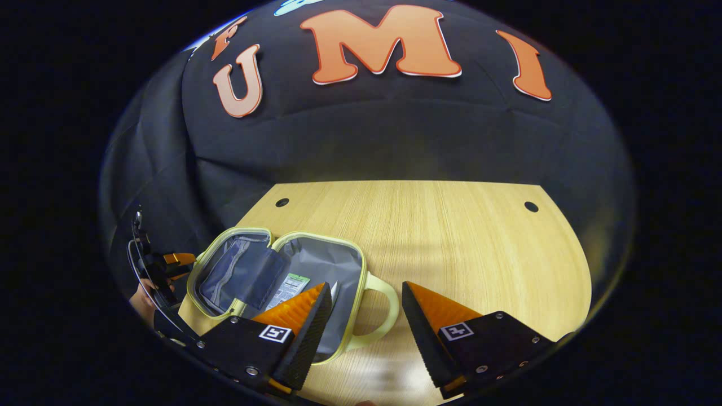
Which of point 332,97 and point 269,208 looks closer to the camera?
point 332,97

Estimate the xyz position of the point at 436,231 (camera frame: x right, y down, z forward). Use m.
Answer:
(0.182, 0.029, 0.413)

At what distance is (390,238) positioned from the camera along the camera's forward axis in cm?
42.2

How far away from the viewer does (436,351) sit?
61 millimetres

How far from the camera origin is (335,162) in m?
0.58

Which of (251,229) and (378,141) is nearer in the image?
(251,229)

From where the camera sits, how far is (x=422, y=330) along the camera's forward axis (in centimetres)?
8.7

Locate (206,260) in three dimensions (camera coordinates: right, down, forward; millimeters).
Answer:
(-361, 108, 316)

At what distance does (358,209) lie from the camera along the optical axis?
520 millimetres

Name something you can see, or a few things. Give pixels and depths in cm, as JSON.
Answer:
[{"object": "suitcase", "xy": [282, 282], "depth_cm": 32.4}]

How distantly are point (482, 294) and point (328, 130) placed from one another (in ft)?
1.94

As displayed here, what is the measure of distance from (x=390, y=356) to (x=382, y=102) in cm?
60.0

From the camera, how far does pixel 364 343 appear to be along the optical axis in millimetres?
242

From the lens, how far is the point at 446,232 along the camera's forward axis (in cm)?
40.5

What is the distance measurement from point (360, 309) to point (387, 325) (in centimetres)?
6.0

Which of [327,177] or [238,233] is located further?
[327,177]

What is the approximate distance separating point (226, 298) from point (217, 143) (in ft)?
2.22

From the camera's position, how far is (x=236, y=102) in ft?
1.26
